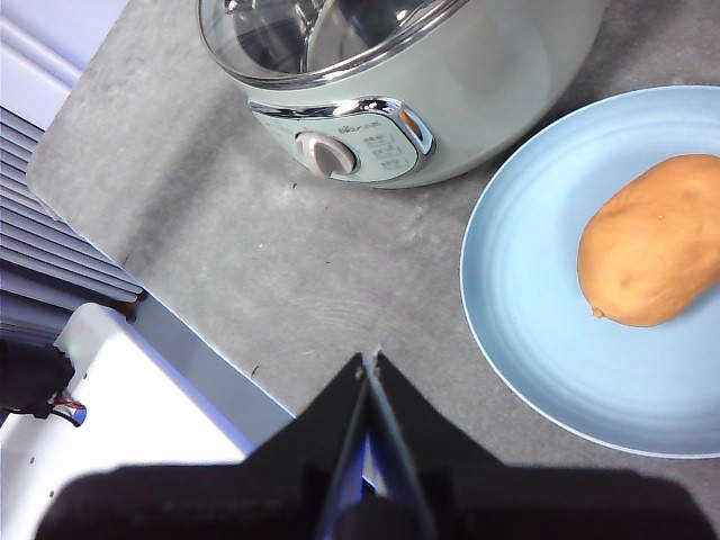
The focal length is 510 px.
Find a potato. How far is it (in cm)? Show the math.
Location: (648, 258)
Edges: (648, 170), (648, 325)
Apparent size = 325 - 170 = 155 px
Real size ~ 7.6 cm
Distance from the camera = focal length * real size / apparent size = 510 * 7.6 / 155 = 25.0 cm
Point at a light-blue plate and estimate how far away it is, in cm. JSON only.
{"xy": [636, 390], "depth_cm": 26.3}
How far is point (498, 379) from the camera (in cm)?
30.3
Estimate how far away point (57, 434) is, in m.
0.482
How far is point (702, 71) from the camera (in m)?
0.307
